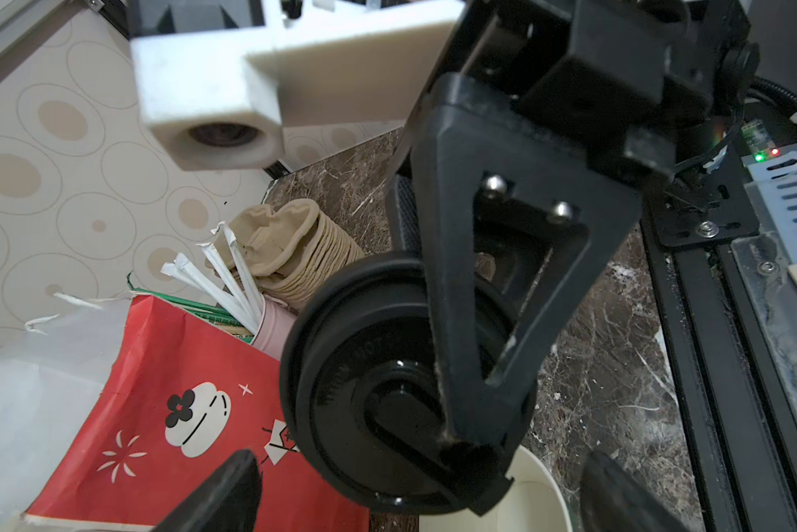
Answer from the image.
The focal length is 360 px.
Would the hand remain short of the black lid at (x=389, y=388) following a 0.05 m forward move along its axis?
no
